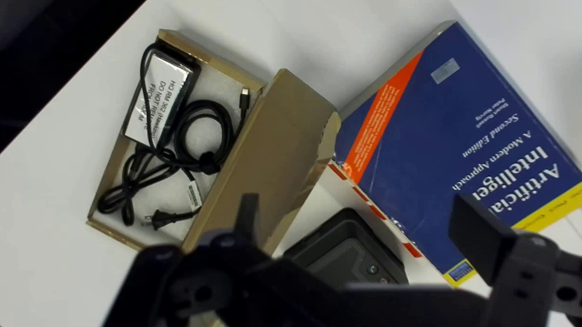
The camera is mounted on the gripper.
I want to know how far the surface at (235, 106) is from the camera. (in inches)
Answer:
The surface at (235, 106) sits about 16.2 inches away.
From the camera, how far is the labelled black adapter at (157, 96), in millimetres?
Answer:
I'd estimate 384 millimetres.
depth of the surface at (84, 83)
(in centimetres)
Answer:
Roughly 43.5 centimetres from the viewpoint.
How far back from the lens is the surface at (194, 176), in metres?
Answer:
Approximately 0.436 metres.
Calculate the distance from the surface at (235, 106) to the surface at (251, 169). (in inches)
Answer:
roughly 3.5 inches
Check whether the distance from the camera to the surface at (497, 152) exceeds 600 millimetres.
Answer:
No.
